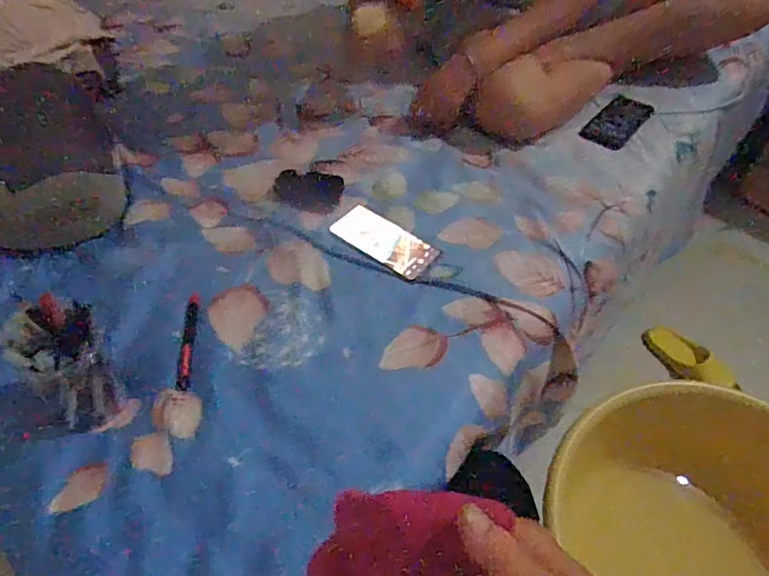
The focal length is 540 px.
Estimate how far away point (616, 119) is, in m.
0.989
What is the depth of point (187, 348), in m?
0.683
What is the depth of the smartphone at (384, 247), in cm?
80.5
